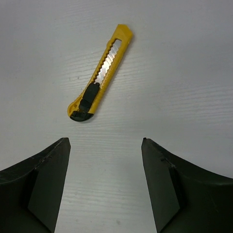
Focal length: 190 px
The axial distance from the jaws to the yellow utility knife at (99, 85) is 9.5cm.
The lateral move that lines the hand up with the yellow utility knife at (99, 85) is 0.7cm left.
